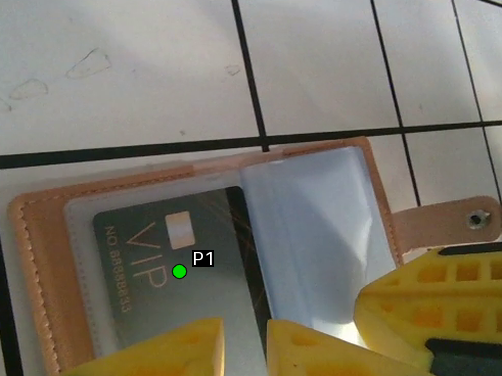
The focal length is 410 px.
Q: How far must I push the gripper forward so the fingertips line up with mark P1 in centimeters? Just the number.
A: 3.4
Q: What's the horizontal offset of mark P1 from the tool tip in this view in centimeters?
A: left by 2.0
